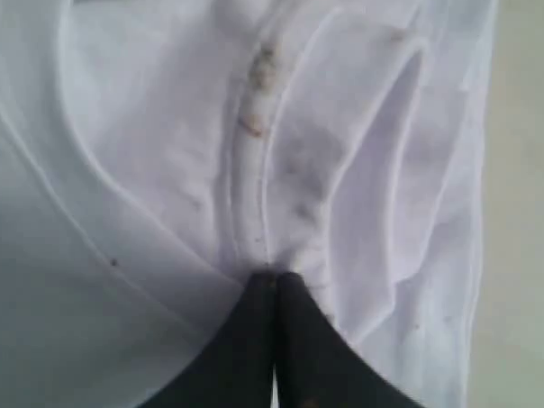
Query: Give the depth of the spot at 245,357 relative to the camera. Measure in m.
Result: It's about 0.08 meters away.
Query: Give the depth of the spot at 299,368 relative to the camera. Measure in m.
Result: It's about 0.08 meters away.
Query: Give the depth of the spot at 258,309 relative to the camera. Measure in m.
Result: It's about 0.10 meters away.
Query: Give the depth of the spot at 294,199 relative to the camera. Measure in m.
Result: It's about 0.12 meters away.
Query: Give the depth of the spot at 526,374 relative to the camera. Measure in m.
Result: It's about 0.14 meters away.
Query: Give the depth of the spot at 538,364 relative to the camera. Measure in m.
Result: It's about 0.14 meters away.
